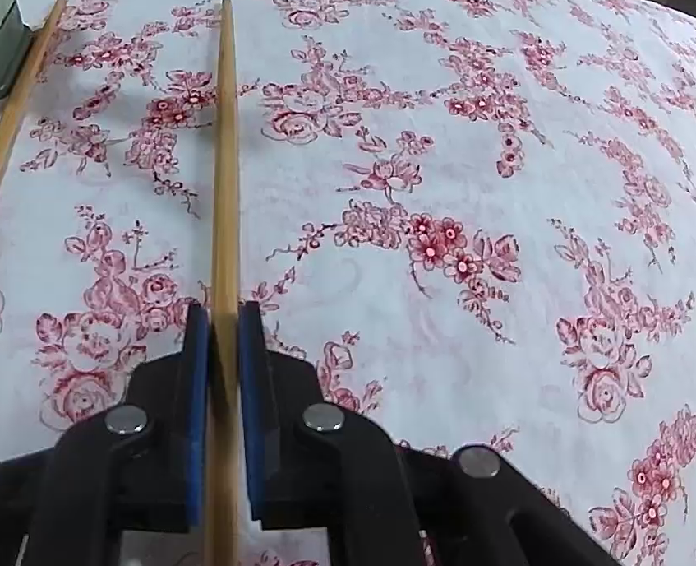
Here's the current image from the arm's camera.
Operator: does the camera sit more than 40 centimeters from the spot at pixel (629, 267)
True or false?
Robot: false
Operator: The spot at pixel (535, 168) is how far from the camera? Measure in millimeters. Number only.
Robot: 192
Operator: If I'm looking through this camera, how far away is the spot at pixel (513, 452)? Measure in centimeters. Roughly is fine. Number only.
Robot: 13
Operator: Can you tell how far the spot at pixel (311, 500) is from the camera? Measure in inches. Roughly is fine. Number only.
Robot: 3
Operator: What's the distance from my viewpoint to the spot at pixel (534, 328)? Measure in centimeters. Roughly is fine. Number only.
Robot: 15
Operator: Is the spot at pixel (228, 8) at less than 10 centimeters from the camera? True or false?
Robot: false
